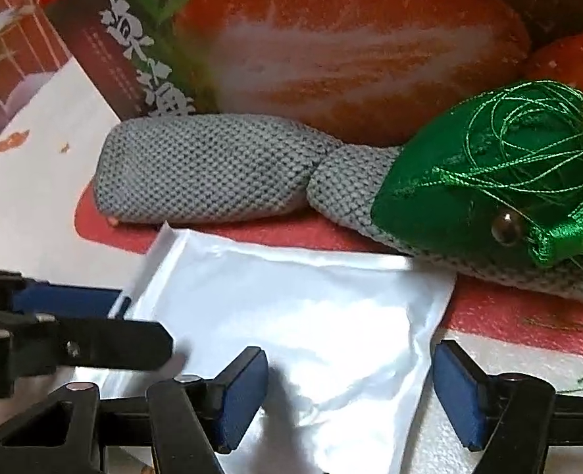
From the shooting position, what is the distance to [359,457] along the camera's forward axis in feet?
0.494

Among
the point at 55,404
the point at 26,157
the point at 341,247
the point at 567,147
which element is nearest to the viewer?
the point at 55,404

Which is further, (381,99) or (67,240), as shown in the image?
(67,240)

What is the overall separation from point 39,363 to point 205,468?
9.6cm

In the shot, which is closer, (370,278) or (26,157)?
(370,278)

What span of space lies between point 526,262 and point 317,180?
95mm

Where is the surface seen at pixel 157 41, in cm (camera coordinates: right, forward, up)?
(-6.7, 22.1, 9.4)

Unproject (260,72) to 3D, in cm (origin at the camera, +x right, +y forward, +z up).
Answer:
(-1.5, 21.2, 7.3)

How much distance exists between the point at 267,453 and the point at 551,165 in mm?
133

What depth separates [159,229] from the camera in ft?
0.861

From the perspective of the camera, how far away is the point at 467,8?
0.476 feet

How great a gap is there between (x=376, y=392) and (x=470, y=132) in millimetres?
91

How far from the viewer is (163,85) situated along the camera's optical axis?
0.813 feet

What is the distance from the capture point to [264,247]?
21.7 cm

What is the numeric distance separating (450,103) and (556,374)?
0.362 feet

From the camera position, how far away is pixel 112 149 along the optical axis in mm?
262

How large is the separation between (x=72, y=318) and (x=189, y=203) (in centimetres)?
9.7

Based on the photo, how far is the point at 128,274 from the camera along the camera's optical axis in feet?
0.829

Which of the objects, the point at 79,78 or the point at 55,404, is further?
the point at 79,78

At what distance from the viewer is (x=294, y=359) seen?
0.180 metres

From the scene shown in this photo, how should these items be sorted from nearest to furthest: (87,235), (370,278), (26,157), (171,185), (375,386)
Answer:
(375,386), (370,278), (171,185), (87,235), (26,157)

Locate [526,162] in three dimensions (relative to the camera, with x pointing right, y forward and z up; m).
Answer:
(0.061, 0.118, 0.020)

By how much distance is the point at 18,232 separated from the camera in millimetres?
335
